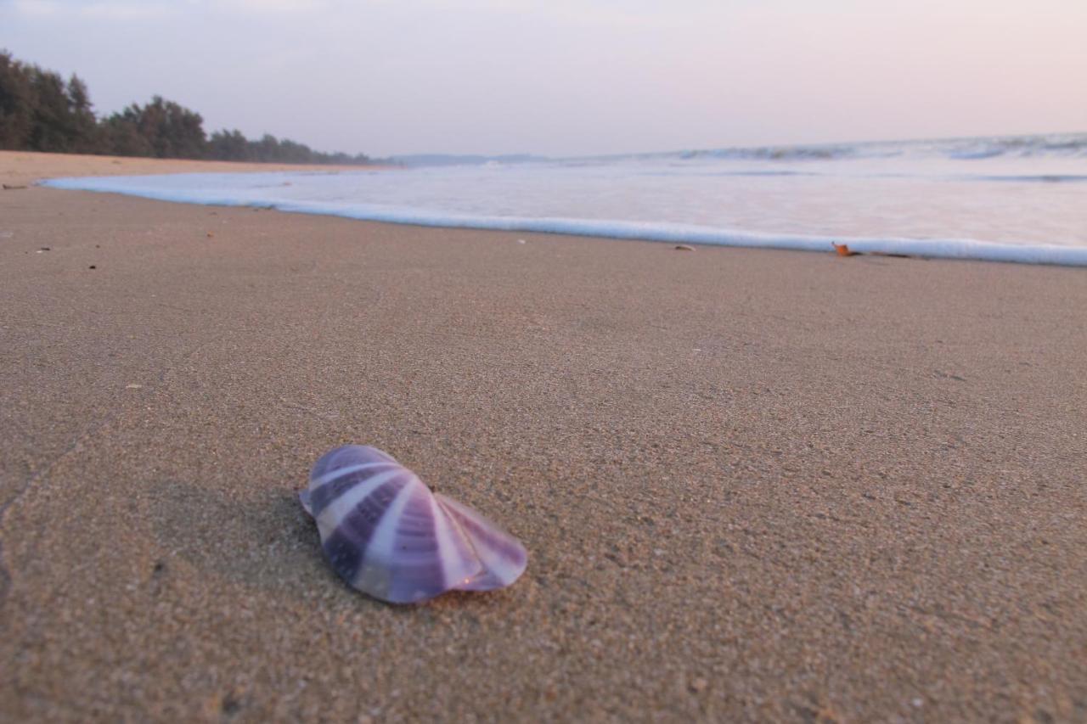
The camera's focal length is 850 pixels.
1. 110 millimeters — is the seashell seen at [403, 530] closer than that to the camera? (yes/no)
no
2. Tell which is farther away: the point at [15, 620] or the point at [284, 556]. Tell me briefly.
Farther: the point at [284, 556]
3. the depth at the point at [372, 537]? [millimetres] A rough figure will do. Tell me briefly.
188 millimeters, roughly.
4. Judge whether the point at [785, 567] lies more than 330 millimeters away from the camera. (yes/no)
no
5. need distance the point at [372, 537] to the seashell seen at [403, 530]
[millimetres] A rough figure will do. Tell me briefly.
Close to 8 millimeters.
